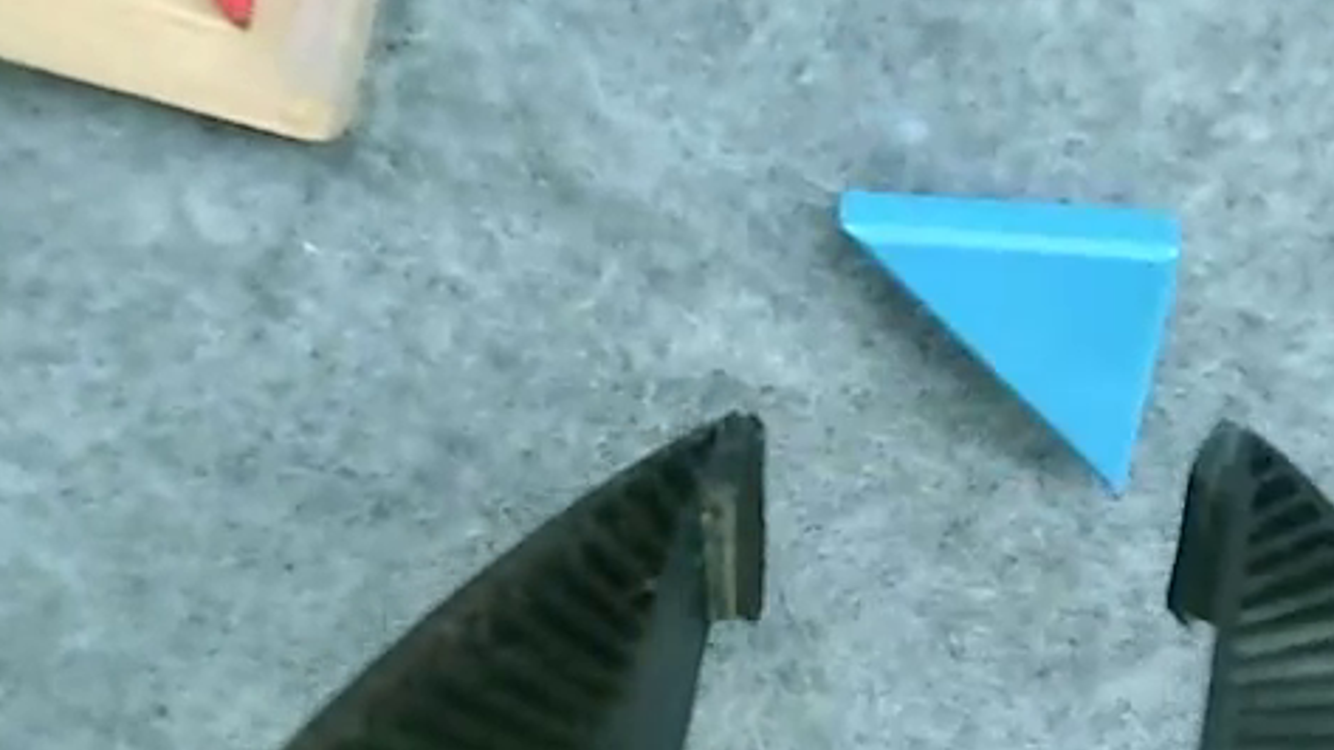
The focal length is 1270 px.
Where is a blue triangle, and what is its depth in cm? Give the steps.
Location: (1056, 291)
Edges: (972, 352), (1110, 207)
Span in the image = sqrt((1110 - 972)^2 + (352 - 207)^2) = 200 px
Physical span ≈ 2.2 cm
Depth = focal length * physical span / span in the image = 1270 * 2.2 / 200 = 14.0 cm
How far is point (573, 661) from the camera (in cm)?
9.1
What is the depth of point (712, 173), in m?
0.139
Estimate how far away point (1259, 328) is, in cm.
14.6
